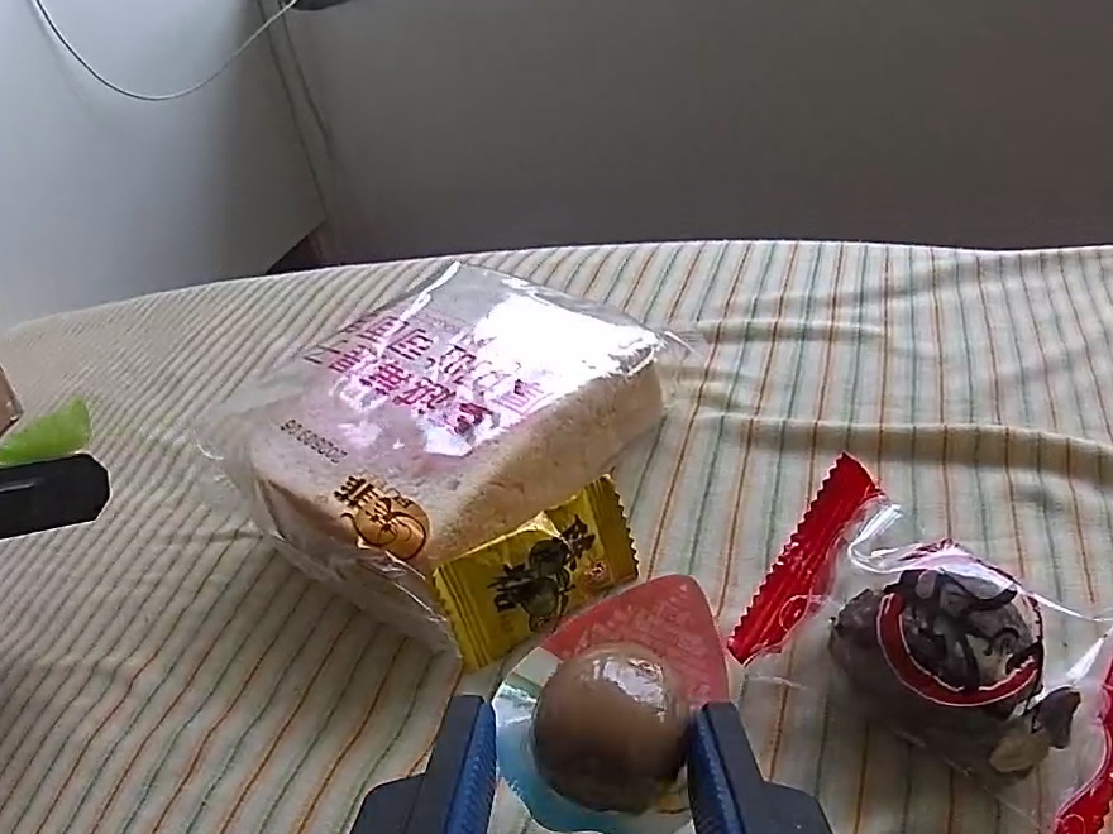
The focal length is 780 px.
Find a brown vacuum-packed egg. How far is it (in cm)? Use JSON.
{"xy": [610, 709], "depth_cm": 11.3}
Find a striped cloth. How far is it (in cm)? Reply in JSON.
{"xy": [110, 772], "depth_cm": 16.4}
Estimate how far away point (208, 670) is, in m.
0.19
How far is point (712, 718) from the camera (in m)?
0.11
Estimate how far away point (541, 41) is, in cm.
61.5
